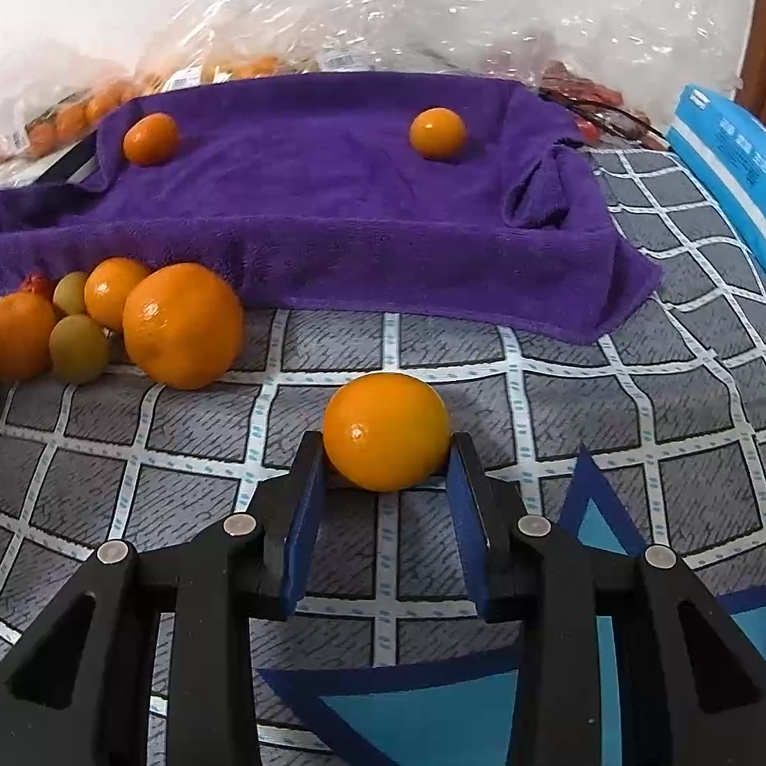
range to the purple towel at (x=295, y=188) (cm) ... 21.8
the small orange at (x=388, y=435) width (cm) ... 3.2
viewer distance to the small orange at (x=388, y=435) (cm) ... 10.0
